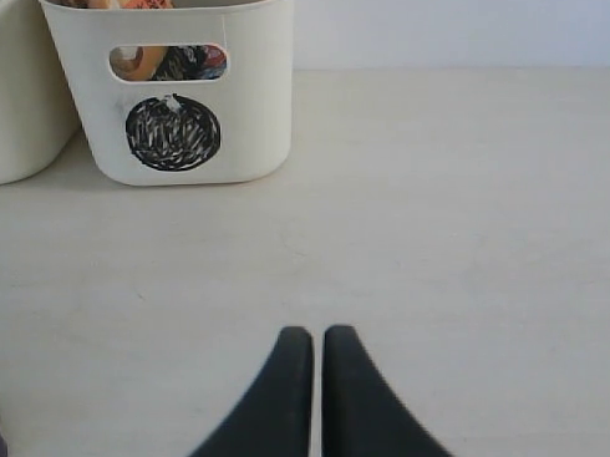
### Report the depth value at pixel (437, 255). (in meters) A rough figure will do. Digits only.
0.41

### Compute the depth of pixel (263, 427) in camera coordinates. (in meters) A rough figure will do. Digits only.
0.08

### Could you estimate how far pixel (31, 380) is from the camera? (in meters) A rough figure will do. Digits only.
0.34

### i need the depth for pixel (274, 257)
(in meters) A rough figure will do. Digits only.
0.42

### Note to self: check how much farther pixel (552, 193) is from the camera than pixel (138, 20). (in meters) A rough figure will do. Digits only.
0.08

